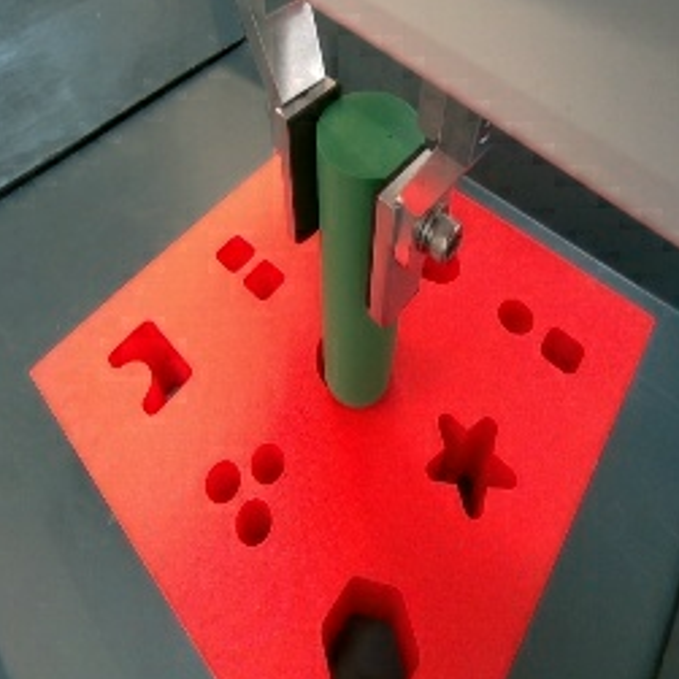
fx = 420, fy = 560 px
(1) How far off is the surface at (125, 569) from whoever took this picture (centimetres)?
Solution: 21.3
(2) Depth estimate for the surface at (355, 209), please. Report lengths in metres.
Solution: 0.129
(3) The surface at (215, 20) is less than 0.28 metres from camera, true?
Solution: no
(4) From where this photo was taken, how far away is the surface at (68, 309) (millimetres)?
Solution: 292
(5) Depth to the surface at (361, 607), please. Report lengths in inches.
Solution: 6.9
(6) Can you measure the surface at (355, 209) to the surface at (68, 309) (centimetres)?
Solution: 25.5
